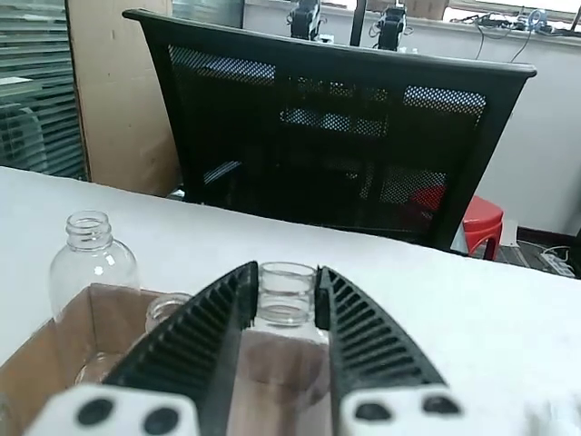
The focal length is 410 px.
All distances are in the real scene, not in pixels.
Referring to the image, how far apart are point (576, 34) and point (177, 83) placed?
1.82 m

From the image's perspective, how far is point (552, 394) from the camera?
28.0cm

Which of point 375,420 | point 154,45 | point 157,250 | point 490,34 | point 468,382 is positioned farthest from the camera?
point 490,34

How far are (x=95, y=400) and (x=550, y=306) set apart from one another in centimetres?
40.8

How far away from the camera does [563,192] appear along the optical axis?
6.524ft

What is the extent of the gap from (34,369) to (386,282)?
0.28 meters

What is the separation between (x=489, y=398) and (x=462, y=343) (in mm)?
49

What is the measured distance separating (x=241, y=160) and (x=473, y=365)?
457 mm

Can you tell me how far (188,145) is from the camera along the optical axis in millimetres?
671

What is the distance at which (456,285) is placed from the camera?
15.24 inches

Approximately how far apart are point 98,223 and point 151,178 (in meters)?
1.16

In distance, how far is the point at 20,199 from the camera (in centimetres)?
47.0

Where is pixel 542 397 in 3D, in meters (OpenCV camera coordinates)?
(0.173, 0.125, 0.277)

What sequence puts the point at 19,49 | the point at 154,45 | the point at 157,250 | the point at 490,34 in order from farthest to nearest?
the point at 490,34, the point at 19,49, the point at 154,45, the point at 157,250

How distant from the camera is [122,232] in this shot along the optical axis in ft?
1.36

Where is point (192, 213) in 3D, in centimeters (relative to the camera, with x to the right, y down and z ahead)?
(-10.5, 0.2, 46.5)

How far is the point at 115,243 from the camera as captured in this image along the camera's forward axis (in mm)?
218

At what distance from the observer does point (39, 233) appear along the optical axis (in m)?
0.41

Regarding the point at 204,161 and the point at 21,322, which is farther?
the point at 204,161

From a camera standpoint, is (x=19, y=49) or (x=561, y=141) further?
(x=561, y=141)

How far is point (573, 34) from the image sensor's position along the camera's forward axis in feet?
5.58

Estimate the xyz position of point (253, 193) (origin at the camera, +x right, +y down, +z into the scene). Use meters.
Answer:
(-0.052, -0.030, 0.680)

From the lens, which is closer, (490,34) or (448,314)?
(448,314)
